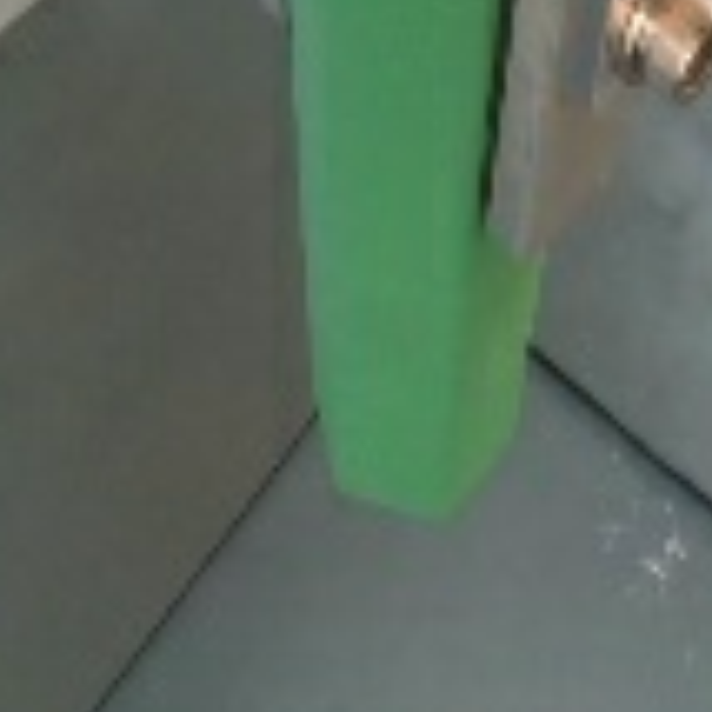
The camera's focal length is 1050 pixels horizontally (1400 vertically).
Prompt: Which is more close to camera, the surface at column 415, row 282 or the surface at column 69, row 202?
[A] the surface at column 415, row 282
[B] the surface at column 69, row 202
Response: A

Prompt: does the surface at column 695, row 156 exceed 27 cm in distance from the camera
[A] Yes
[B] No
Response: A

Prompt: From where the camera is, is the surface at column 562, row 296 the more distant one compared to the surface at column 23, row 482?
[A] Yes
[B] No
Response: A

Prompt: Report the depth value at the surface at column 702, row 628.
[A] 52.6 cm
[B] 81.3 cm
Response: A

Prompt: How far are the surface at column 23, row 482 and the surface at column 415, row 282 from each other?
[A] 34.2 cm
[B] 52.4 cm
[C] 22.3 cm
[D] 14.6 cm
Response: A

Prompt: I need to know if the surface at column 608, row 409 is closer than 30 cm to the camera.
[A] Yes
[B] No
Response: B

